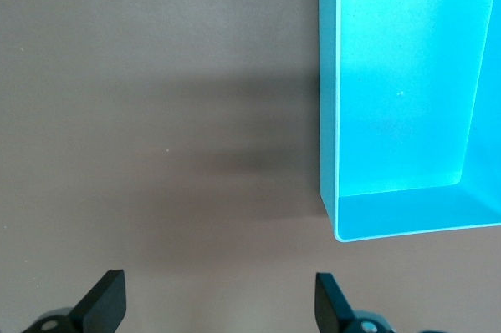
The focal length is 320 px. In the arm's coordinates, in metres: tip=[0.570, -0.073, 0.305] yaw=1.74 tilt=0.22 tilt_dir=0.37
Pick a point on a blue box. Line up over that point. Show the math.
Blue box: pixel (414, 34)
Going straight down, the gripper lands at: (224, 133)
Offset right in the image: about 0.252 m
Offset up in the image: about 0.129 m
Image right, in the arm's axes = (cos(yaw), sin(yaw)) = (cos(1.74), sin(1.74)) = (-0.168, 0.986)
Image up, in the arm's axes = (-sin(yaw), cos(yaw)) = (-0.986, -0.168)
Move = offset right * image right + offset up * image up = 0.252 * (-0.168, 0.986) + 0.129 * (-0.986, -0.168) = (-0.170, 0.227) m
Goal = tip + move = (0.570, -0.073) + (-0.170, 0.227) = (0.400, 0.154) m
Length of the move = sqrt((-0.170)^2 + 0.227^2) = 0.284 m
Already lined up (within 0.02 m)? 0.284 >= 0.02, so no
